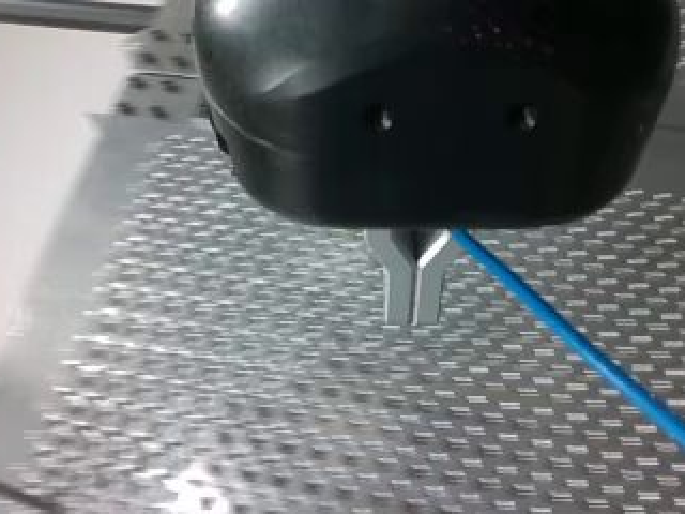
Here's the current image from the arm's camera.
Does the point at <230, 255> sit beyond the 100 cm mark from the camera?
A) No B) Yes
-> A
